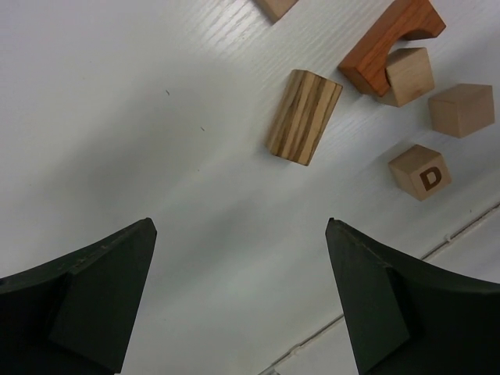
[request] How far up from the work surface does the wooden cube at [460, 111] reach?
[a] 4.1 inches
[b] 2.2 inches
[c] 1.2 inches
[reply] [c] 1.2 inches
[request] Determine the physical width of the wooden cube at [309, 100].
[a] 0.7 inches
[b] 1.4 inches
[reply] [b] 1.4 inches
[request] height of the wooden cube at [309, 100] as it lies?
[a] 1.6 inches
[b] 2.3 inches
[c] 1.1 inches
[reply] [c] 1.1 inches
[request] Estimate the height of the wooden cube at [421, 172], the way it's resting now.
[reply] 1.2 inches
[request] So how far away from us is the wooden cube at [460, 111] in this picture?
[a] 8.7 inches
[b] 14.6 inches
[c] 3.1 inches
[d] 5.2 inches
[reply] [a] 8.7 inches
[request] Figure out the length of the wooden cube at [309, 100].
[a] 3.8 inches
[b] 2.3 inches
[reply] [b] 2.3 inches
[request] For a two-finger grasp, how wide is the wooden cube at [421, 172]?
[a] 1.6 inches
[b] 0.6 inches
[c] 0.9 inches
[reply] [a] 1.6 inches
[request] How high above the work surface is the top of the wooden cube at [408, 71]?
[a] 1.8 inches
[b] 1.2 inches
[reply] [b] 1.2 inches
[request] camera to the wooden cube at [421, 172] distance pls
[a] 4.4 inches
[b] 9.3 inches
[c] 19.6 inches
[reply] [b] 9.3 inches
